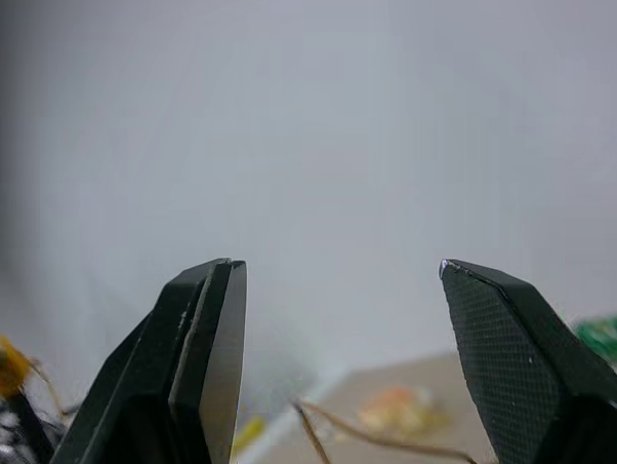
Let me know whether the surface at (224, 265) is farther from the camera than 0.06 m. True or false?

true

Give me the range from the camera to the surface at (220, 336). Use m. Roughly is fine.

0.07

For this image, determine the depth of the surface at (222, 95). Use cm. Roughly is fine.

86

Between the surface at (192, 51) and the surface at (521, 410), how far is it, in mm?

942

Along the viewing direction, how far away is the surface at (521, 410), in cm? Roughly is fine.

7

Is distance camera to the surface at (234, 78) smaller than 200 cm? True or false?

true

